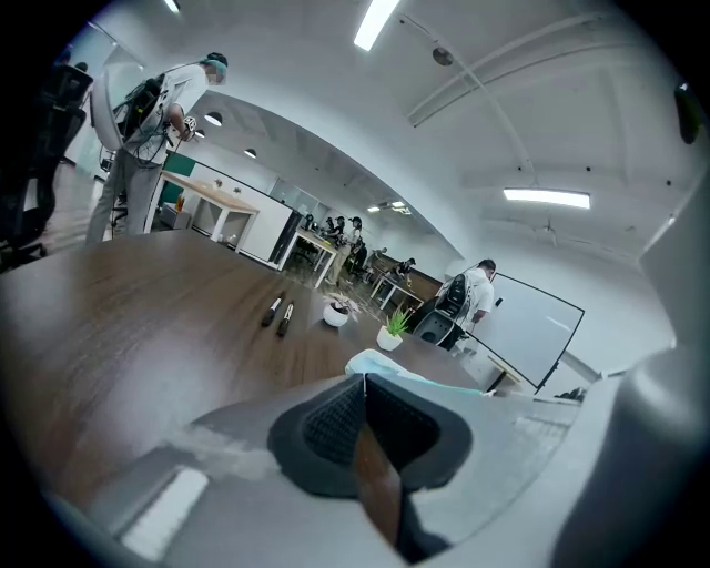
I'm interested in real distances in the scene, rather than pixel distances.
The distance separating the point at [375, 266] and the point at [276, 280] is roughly 16.6 ft.
The distance from the camera to the point at [417, 234] exceeds that to the point at [298, 301] by 15.4 ft.
Along the camera's viewing axis, the point at [375, 266] is 17.7 ft out.
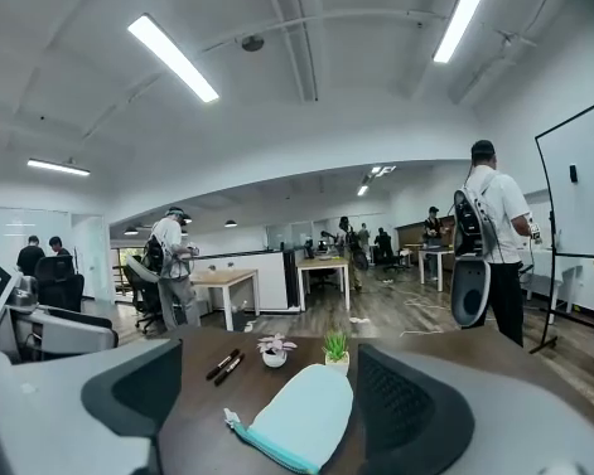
The distance separating the point at [308, 231] and the point at [341, 406] is roughly 15.8 ft.
The distance from the camera to the point at [308, 231] exceeds that to the point at [247, 146] by 7.0 ft.
Along the camera's viewing axis, the point at [124, 335] is 6.0 ft out.
